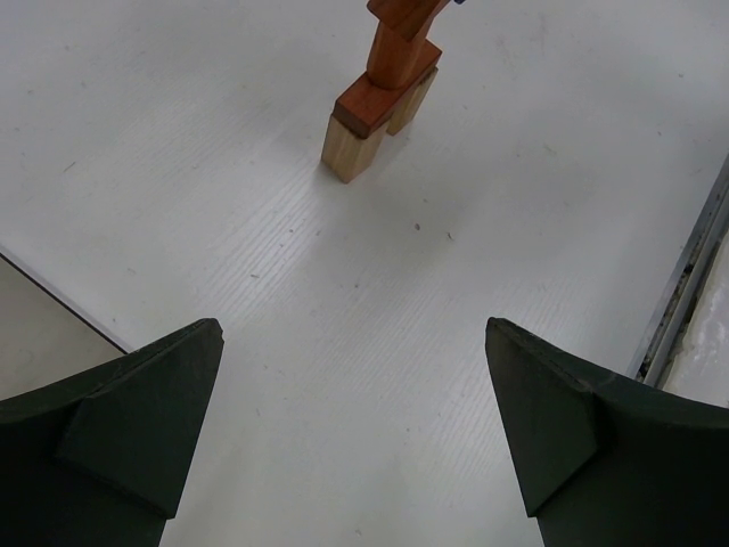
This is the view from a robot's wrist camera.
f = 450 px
Prompt: how far is the wood block tower off the gripper centerline, left or right? (in millimetres) Format: JSON Count right as positive.
Response: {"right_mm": 15}

Prompt: how much further forward from the jaw tips to the wood block tower
(in millimetres) Format: JSON
Response: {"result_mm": 189}

